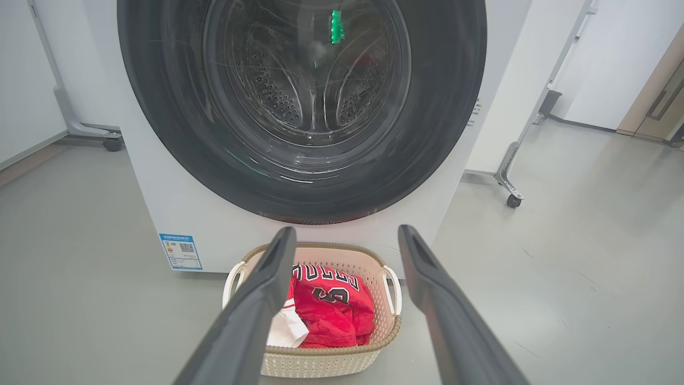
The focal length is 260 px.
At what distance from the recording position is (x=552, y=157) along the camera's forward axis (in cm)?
166.2

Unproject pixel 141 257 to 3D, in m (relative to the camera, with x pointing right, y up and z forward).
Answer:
(-0.469, -0.160, 0.603)

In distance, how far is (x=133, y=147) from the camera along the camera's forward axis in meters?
0.41

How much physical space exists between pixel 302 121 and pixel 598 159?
2.27 metres

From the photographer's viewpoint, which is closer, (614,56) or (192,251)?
(192,251)

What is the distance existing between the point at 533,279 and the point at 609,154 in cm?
202.3

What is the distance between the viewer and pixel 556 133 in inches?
88.59

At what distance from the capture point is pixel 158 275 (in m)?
0.57

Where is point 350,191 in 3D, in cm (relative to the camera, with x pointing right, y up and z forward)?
(1.2, -0.6, 43.1)

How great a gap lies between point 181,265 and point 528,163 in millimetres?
1711

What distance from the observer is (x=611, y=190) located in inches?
52.81

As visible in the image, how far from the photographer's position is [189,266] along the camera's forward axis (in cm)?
55.7

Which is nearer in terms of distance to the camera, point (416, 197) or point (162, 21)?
point (162, 21)

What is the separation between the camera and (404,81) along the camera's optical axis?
0.37m

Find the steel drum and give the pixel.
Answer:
(304, 91)

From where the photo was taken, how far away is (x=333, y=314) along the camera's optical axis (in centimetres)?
46.2

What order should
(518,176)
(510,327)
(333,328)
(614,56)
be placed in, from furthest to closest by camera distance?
1. (614,56)
2. (518,176)
3. (510,327)
4. (333,328)

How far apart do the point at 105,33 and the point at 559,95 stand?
3466 mm
